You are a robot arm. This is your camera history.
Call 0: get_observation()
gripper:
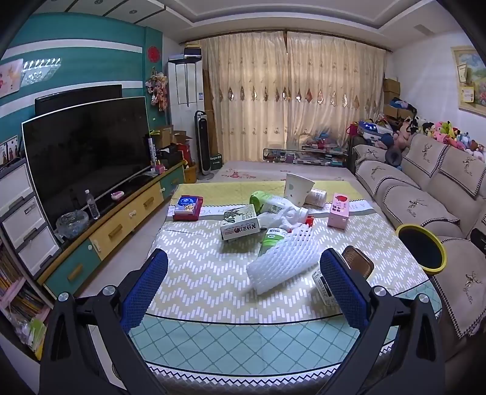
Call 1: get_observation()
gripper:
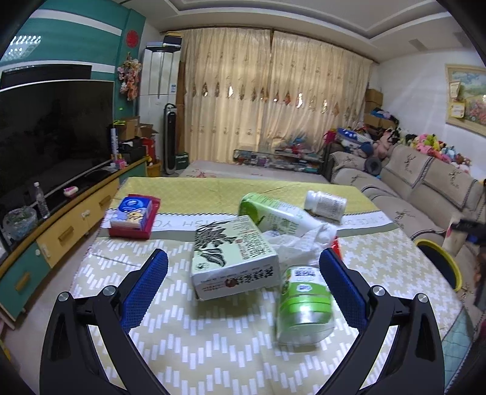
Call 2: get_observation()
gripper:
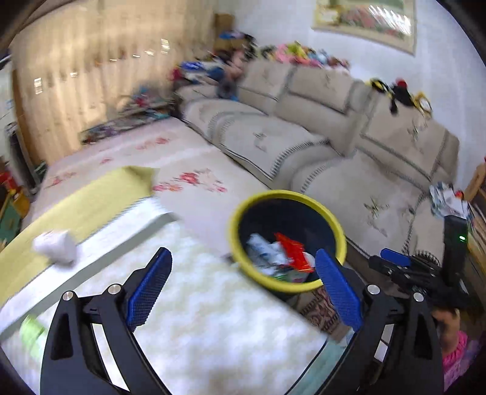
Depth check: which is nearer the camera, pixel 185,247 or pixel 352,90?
pixel 185,247

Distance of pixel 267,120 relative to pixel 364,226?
around 1036 mm

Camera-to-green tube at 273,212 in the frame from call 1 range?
around 267 mm

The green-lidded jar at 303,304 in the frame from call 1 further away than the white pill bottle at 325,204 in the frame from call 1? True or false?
false

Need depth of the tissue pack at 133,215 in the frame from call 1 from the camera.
around 250 mm

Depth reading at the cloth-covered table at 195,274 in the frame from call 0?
around 329 mm

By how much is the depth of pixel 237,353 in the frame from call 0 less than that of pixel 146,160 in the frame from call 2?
1171 mm

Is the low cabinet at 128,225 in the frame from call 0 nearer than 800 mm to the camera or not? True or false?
false

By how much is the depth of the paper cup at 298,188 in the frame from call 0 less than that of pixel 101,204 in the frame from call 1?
766 mm

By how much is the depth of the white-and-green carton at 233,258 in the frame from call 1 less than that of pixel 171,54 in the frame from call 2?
1702 mm

